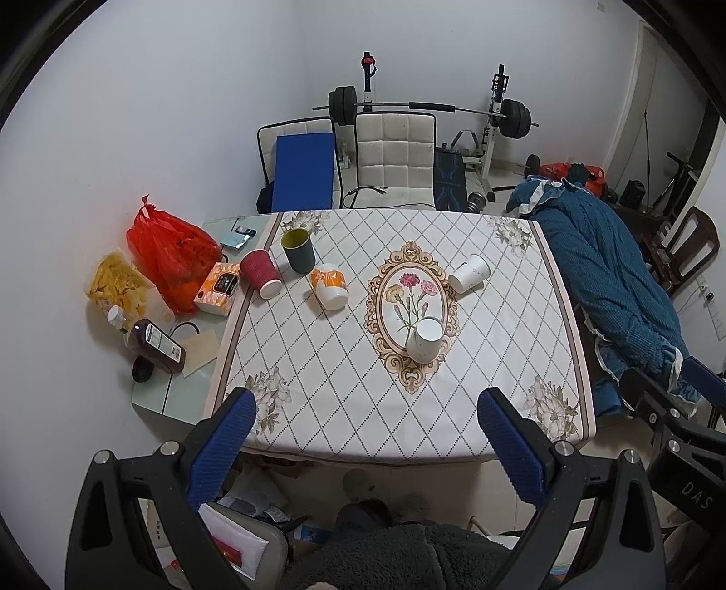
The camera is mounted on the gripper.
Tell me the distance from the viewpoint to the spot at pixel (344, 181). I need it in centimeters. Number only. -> 164.6
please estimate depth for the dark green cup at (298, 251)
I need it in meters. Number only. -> 0.641
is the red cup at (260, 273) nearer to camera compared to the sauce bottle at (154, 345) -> no
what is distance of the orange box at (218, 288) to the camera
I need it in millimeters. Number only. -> 640
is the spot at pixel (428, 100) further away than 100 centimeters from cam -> yes
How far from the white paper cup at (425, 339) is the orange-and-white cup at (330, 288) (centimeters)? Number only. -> 23.8
